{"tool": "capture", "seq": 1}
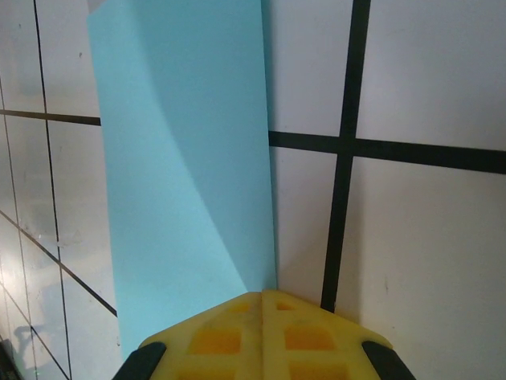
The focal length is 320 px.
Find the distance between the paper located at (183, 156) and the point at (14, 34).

19.6 centimeters

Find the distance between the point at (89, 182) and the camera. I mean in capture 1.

16.7 centimeters

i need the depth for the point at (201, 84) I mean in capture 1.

9.9 centimeters

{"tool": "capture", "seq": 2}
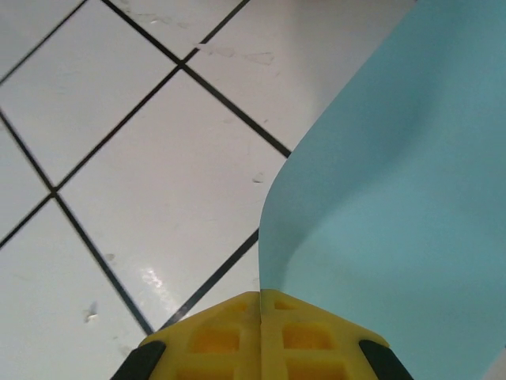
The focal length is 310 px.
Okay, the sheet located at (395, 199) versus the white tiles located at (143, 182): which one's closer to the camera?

the sheet

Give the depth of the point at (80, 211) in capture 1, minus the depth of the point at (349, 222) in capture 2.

5.5 centimeters

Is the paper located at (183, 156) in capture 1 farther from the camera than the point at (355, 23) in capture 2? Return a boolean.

false

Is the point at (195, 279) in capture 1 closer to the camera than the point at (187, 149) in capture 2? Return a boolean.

true

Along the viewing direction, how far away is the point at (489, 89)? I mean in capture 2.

12.7 centimeters

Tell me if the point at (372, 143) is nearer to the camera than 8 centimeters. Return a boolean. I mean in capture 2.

false

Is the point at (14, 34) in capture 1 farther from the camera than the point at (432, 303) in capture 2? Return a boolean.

true

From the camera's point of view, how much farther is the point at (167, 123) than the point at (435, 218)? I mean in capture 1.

5.1 centimeters

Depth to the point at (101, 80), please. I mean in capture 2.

18.5 centimeters

